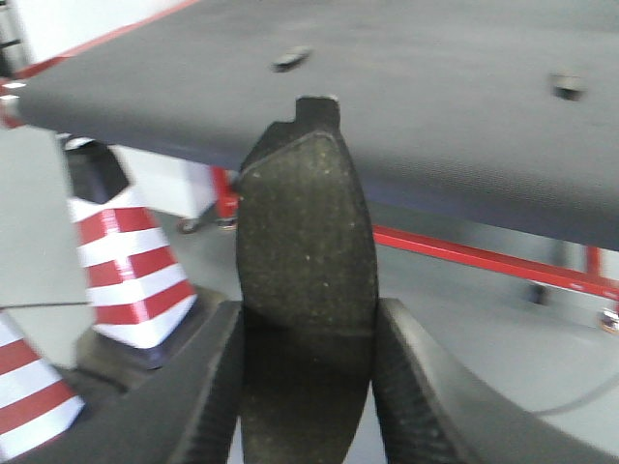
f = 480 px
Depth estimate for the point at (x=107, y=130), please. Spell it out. eight hundred sixty millimetres
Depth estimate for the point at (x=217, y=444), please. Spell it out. eighty-four millimetres
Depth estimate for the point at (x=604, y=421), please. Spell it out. one thousand two hundred twenty-six millimetres
